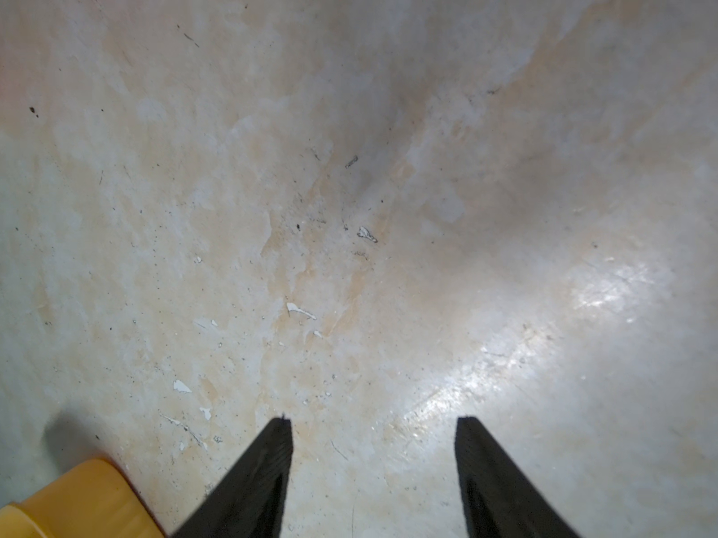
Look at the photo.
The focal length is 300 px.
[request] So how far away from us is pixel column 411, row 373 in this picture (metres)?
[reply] 0.169 m
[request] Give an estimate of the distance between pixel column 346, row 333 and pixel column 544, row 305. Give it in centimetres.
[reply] 10.1 cm
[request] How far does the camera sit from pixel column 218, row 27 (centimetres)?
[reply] 15.5 cm
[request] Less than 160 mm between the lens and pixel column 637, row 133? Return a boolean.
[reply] true
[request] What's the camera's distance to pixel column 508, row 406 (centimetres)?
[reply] 15.4 cm
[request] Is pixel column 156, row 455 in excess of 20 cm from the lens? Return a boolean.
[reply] true
